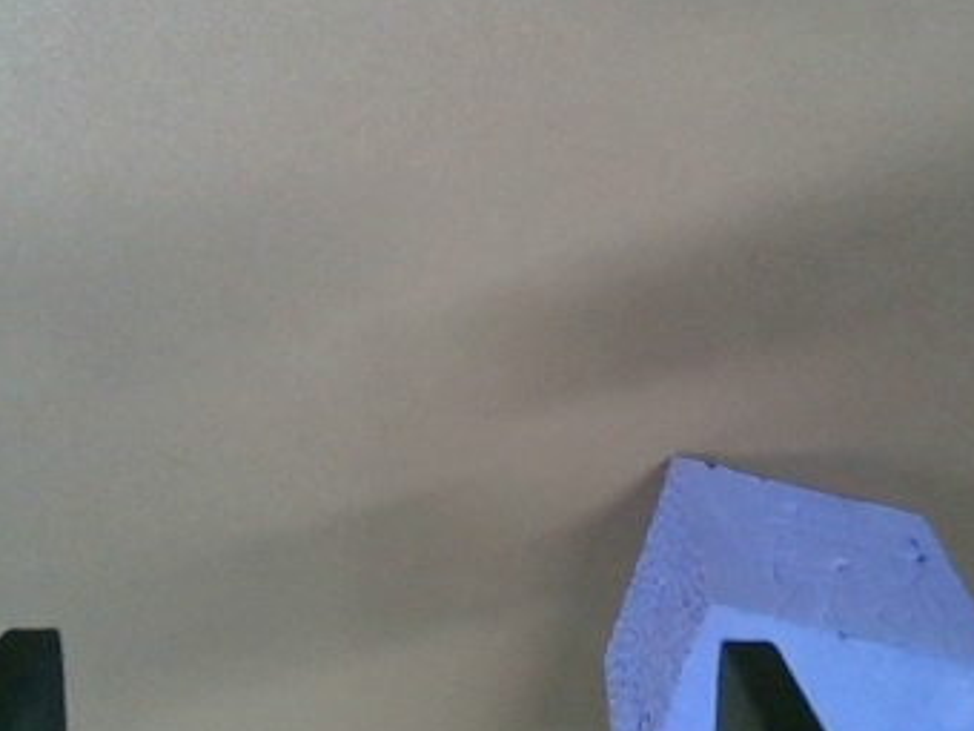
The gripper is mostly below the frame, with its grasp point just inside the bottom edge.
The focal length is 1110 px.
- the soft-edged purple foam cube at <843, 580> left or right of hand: right
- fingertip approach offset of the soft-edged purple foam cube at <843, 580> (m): 0.06
